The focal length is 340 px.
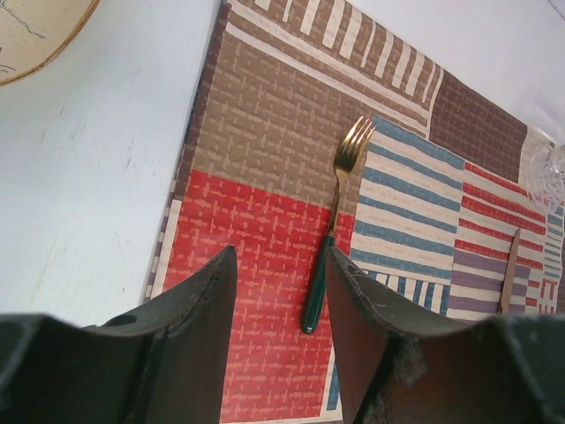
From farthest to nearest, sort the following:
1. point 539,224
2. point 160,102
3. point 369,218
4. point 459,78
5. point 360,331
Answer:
point 539,224 → point 459,78 → point 369,218 → point 160,102 → point 360,331

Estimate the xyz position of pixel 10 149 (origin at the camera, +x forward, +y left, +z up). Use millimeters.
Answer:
(196, 159, 36)

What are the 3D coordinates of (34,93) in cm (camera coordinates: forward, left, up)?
(20.2, 14.9, 7.1)

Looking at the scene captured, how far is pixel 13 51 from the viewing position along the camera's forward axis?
0.606 ft

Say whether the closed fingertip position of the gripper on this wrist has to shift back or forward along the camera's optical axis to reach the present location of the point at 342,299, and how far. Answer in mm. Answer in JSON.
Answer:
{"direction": "back", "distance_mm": 45}

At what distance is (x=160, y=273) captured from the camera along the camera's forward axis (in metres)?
0.232

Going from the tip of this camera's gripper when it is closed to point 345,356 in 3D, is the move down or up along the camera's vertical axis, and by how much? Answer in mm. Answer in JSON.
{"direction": "down", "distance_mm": 23}

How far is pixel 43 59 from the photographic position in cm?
19.5

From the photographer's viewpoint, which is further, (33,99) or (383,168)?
(383,168)

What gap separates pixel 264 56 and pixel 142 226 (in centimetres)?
16.3

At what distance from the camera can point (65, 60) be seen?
21.0 cm

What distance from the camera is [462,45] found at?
1.321 ft

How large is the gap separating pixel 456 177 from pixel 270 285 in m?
0.261

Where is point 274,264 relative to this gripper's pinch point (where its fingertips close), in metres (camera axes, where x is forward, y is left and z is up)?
(0.128, 0.007, -0.023)

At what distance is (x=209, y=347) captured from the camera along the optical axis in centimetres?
9.4

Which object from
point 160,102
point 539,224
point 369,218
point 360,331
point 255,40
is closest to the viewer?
point 360,331

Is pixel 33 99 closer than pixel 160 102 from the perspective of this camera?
Yes

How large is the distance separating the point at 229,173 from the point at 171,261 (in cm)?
7.6

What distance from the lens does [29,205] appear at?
0.656 ft

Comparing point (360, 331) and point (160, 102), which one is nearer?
point (360, 331)

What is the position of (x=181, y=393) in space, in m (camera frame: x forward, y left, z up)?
(0.070, 0.021, -0.037)

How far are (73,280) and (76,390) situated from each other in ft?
0.658

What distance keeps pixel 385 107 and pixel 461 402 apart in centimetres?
33.4

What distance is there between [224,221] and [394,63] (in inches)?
9.35

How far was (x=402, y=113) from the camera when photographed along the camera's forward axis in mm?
352

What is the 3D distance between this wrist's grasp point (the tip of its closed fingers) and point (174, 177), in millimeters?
127

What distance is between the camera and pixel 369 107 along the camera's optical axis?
0.331 m
